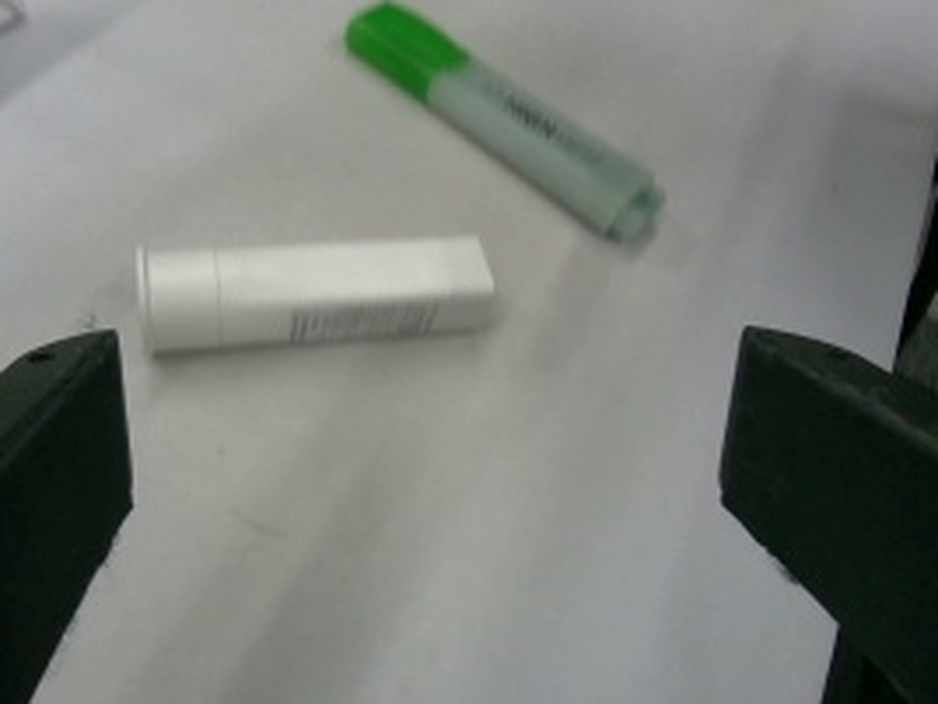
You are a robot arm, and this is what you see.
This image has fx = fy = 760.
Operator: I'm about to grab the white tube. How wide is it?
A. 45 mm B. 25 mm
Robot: B. 25 mm
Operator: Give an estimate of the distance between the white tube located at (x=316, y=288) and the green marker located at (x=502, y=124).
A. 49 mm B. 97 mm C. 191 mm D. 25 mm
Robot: B. 97 mm
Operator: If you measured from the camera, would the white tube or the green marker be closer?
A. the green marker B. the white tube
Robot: B. the white tube
